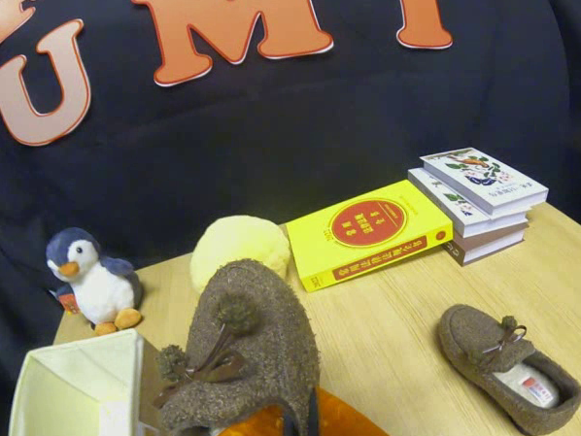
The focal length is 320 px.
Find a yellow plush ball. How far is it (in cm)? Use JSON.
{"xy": [240, 249], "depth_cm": 45.9}
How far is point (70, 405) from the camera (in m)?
0.303
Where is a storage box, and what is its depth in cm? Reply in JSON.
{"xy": [75, 423], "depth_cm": 29.2}
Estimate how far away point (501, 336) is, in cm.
29.3
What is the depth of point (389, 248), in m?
0.481
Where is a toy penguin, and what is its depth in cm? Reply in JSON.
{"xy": [94, 280], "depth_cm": 47.3}
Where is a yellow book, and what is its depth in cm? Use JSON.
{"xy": [366, 234], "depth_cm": 51.5}
